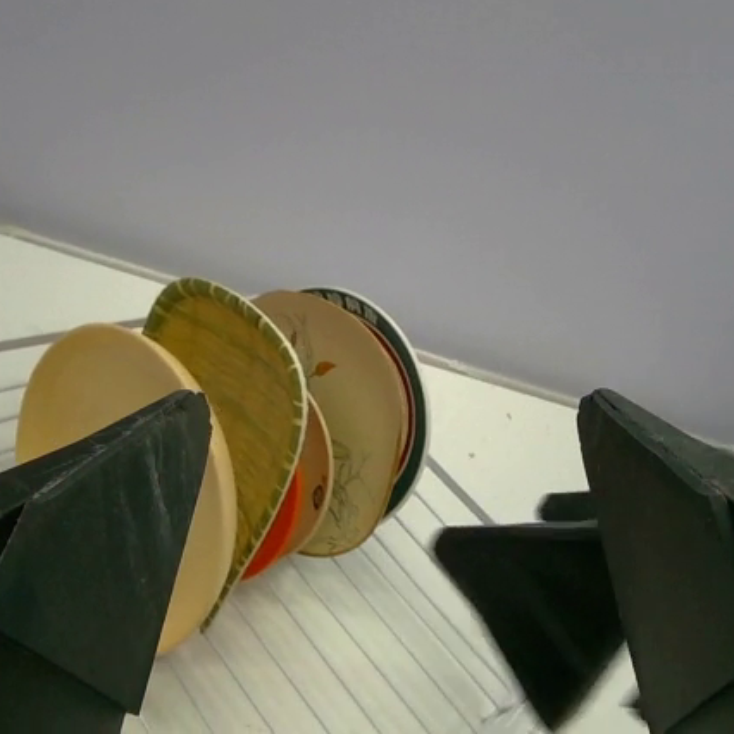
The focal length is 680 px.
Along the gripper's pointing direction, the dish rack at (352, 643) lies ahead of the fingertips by five centimetres.
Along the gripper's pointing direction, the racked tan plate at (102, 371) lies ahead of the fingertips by fifteen centimetres.
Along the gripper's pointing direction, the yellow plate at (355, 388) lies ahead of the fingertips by nineteen centimetres.
